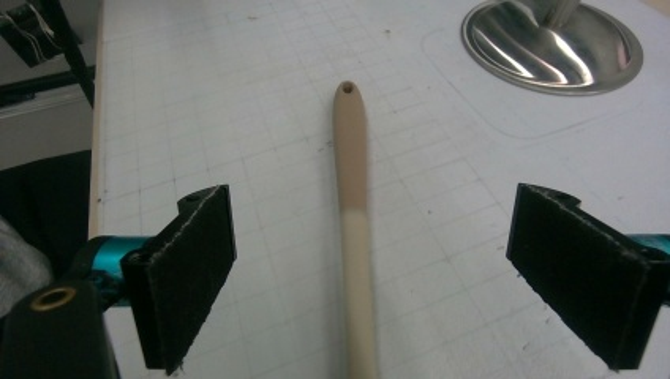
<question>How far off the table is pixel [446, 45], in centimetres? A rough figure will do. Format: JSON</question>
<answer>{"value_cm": 0}</answer>
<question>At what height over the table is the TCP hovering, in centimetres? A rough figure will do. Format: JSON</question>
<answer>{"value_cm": 9}</answer>
